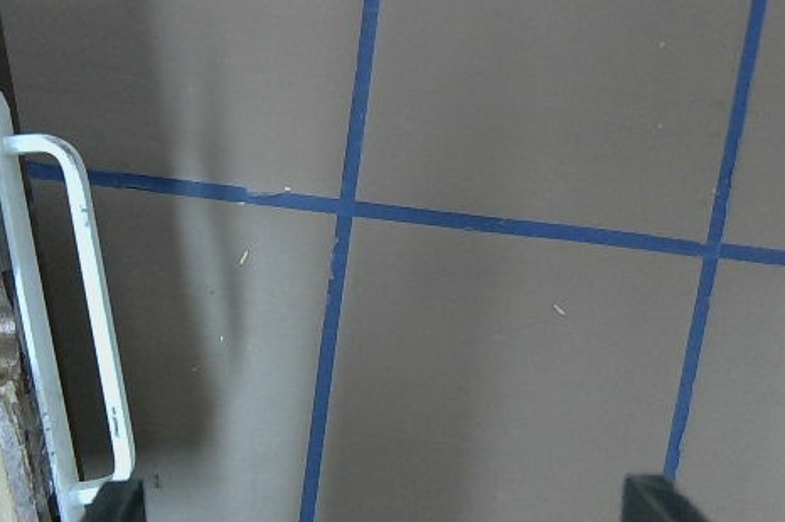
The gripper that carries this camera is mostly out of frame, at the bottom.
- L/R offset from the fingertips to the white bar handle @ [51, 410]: left: 135 mm
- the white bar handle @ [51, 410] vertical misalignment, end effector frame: down: 44 mm
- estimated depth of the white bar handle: 344 mm
